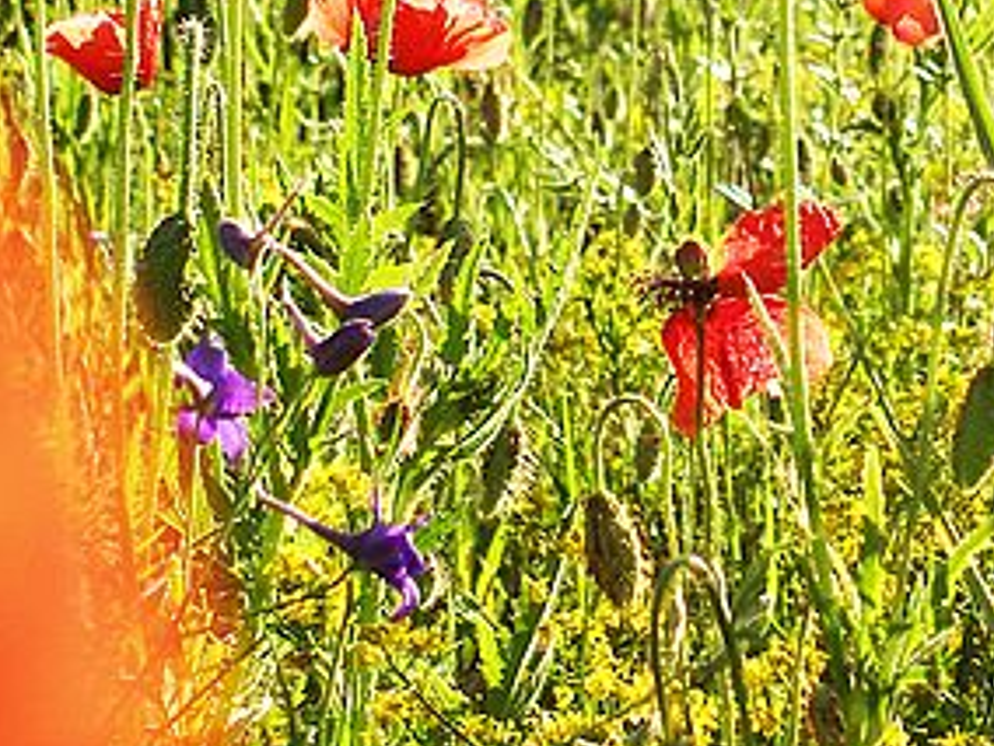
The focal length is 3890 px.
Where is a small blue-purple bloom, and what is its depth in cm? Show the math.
Location: (218, 401)
Endpoints: (204, 337), (229, 460)
Apparent span = √((229 - 204)² + (460 - 337)²) = 126 px
True span ≈ 2.1 cm
Distance from the camera = focal length × true span / apparent span = 3890 × 2.1 / 126 = 64.8 cm
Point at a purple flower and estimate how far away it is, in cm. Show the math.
Location: (376, 551)
Endpoints: (267, 495), (428, 583)
Apparent span = √((428 - 267)² + (583 - 495)²) = 183 px
True span ≈ 2.8 cm
Distance from the camera = focal length × true span / apparent span = 3890 × 2.8 / 183 = 59.5 cm
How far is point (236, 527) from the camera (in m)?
0.674
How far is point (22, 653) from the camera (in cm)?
31.0
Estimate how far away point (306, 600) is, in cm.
65.6
